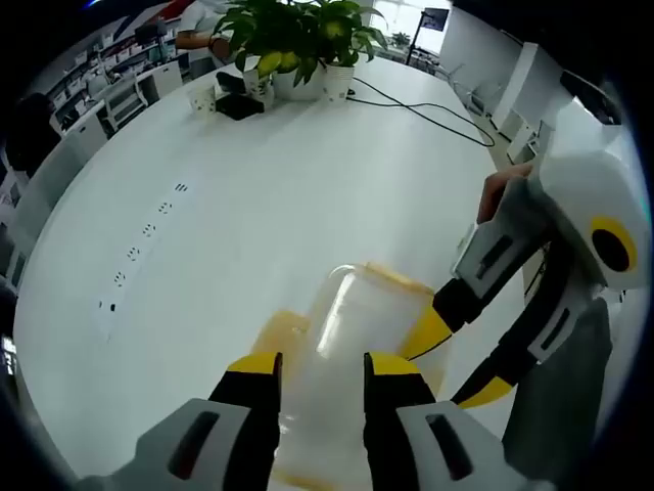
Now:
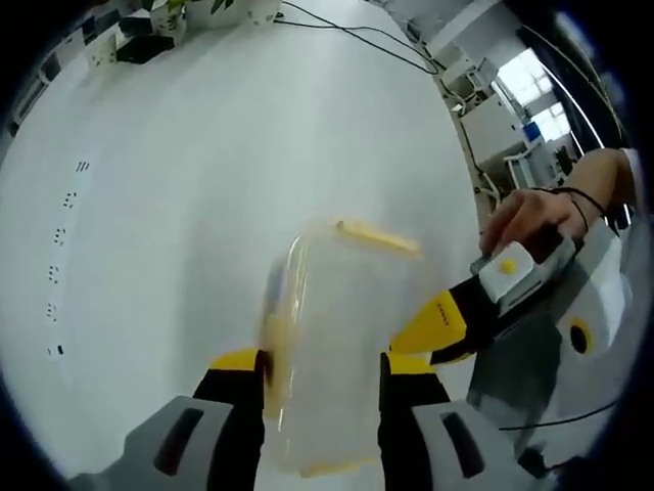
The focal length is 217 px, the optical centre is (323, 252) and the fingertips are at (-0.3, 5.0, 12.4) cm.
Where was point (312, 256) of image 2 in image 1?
[337, 284]
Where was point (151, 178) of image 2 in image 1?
[234, 208]
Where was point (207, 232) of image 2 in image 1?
[268, 258]
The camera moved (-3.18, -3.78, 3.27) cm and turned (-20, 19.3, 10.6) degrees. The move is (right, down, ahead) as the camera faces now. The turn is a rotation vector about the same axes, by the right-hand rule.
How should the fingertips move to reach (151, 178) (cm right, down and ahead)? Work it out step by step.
Match in image 1: (234, 208)
Lens distortion: too large to triangulate
Estimated depth ≈ 15.1 cm
Right of the camera ≈ -16.7 cm
Down from the camera ≈ -7.2 cm
Offset = (right, down, depth) − fingertips = (-16.7, -7.2, 15.1) − (-0.3, 5.0, 12.4) = (-16.4, -12.2, 2.7) cm
Is that point where the fingertips would close? no
